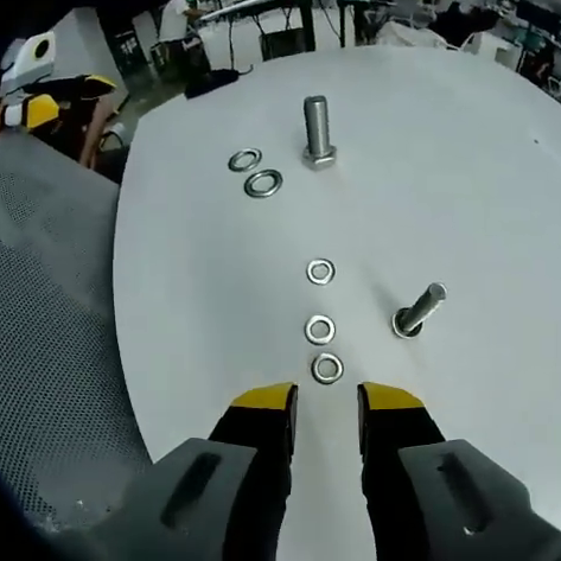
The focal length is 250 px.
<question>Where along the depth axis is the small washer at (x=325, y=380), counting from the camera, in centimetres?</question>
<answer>Around 14.2 cm</answer>
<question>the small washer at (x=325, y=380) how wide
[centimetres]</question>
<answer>Around 1.9 cm</answer>
